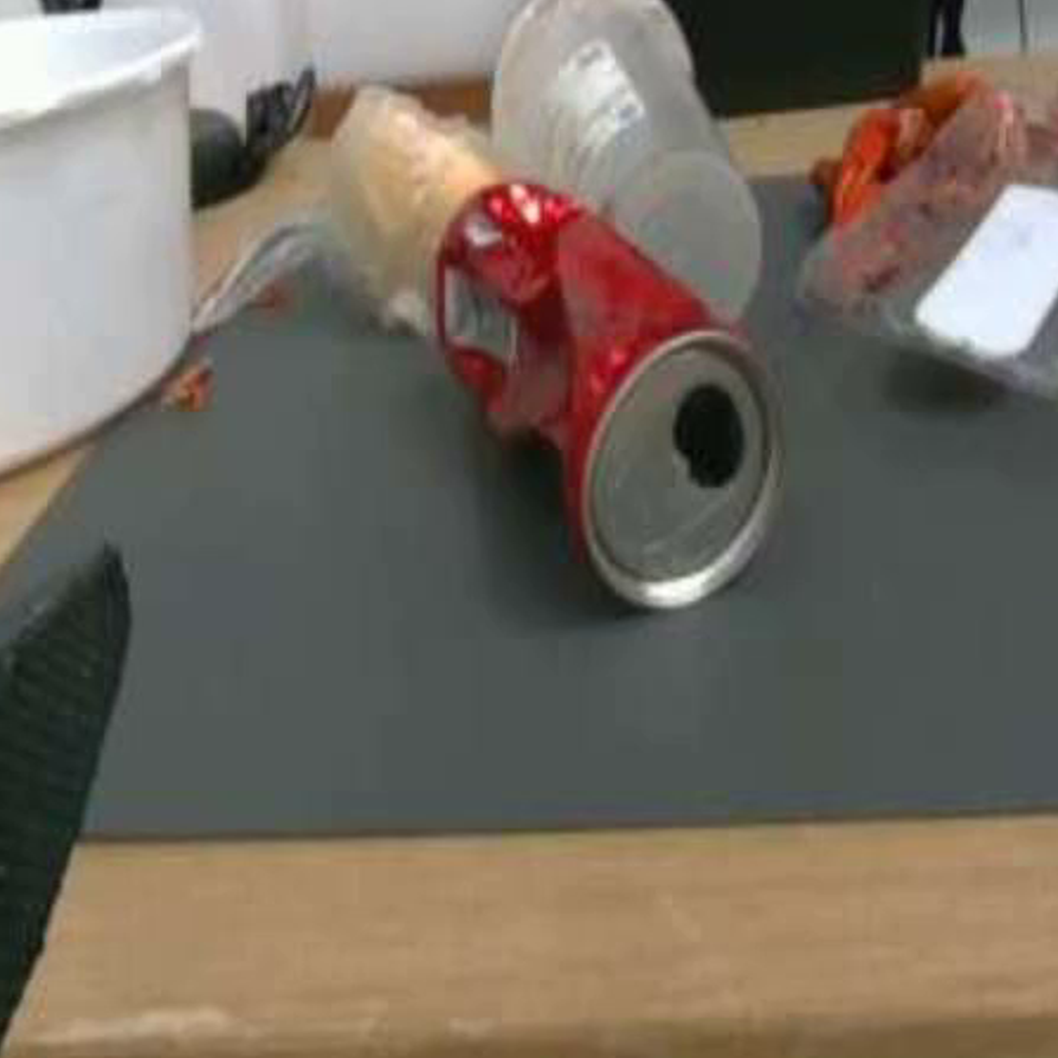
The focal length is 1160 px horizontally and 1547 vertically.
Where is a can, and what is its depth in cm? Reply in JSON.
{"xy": [585, 351], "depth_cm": 26.7}
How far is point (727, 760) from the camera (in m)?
0.233
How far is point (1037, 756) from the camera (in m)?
0.224
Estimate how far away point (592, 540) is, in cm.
26.6
